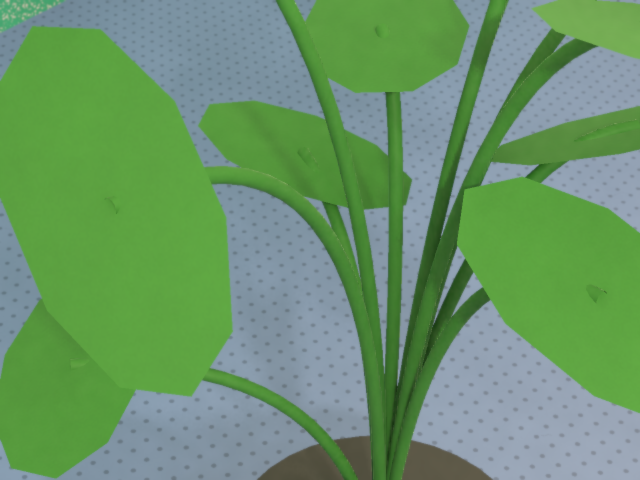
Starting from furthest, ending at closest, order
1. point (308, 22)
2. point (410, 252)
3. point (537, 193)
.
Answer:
point (410, 252)
point (308, 22)
point (537, 193)

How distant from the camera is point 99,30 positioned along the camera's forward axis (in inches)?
11.07

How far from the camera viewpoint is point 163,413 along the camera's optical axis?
0.626 metres

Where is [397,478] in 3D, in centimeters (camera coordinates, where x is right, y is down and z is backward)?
(2.4, 7.3, -42.5)

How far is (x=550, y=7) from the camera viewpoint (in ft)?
0.940

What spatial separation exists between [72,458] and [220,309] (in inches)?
4.05

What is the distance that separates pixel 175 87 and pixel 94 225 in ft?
1.851

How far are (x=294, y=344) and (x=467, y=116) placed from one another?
1.060 feet

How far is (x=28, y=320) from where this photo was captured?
0.406 meters

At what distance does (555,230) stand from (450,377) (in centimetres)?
32.3

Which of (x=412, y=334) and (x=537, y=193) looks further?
(x=412, y=334)

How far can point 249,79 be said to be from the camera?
33.28 inches

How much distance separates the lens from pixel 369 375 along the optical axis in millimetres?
390

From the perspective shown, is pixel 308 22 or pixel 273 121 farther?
pixel 273 121

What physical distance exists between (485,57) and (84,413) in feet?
0.457

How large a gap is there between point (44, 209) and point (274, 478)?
216mm

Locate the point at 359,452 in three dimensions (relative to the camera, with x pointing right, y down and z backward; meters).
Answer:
(0.014, 0.075, -0.487)

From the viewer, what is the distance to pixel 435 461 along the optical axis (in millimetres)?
485

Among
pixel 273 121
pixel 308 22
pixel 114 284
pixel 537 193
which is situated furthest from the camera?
pixel 273 121

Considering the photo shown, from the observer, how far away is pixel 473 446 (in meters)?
0.616

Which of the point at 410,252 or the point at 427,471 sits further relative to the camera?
the point at 410,252

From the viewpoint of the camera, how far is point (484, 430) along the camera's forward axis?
62.3 centimetres

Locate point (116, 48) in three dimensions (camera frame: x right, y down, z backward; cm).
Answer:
(-4.1, -3.9, -28.0)
